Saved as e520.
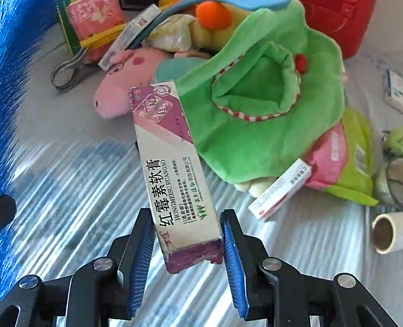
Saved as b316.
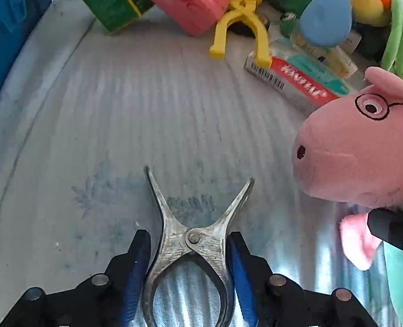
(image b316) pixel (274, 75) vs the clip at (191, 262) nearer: the clip at (191, 262)
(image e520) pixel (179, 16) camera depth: 27.7 centimeters
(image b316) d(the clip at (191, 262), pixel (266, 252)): 4.3 centimeters
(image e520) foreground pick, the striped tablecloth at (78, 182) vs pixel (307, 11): the striped tablecloth at (78, 182)
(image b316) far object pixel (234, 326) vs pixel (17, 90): pixel (17, 90)
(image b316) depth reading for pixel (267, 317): 6.3 centimeters
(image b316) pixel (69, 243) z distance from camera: 11.1 centimeters
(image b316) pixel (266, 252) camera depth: 12.0 centimeters
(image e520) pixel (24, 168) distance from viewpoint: 28.0 centimeters
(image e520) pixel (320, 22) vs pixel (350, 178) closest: pixel (350, 178)
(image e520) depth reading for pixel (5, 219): 10.8 centimeters
